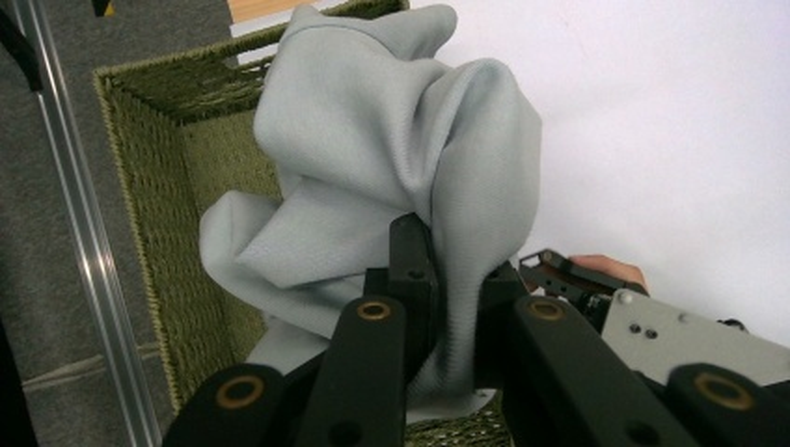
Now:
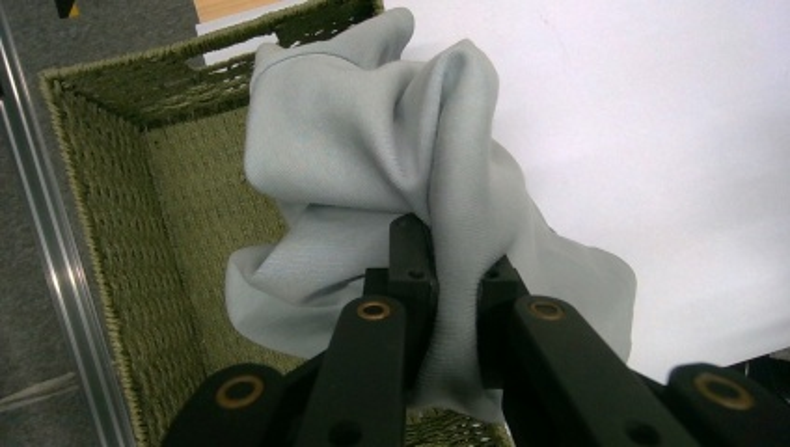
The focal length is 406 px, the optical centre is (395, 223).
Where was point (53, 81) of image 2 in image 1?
[104, 78]
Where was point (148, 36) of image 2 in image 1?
[177, 34]
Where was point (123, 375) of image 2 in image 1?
[162, 350]
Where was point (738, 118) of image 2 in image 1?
[759, 121]
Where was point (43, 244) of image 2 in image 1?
[76, 232]
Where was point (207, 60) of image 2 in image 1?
[241, 59]
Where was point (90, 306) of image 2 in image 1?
[118, 292]
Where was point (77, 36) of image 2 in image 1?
[111, 34]
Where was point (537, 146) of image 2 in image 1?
[555, 145]
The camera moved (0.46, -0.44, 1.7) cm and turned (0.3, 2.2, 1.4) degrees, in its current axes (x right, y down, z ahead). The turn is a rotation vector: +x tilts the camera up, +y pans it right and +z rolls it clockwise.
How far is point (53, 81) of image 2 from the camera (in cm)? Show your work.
Same point in image 1: (104, 78)
Lens distortion: small
With the camera's turn undone = (104, 78) rotated by (-0.3, -2.2, -1.4) degrees = (77, 84)
Parallax in x = 77 - 53 = 24 px
Pixels from centre = 77 - 395 = -318 px
Depth = (focal length × move right - pixels from centre × move ahead) / parallax = (406 × 0.46 - (-318) × 1.7) / 24 = (186.76 - (-540.6)) / 24 = 727.36 / 24 = 30.3 cm
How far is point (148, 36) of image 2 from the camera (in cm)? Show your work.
Same point in image 1: (177, 34)
Lens distortion: small
With the camera's turn undone = (177, 34) rotated by (-0.3, -2.2, -1.4) degrees = (152, 38)
Parallax in x = 152 - 148 = 4 px, too small to triangulate
Depth ≈ 107.2 cm
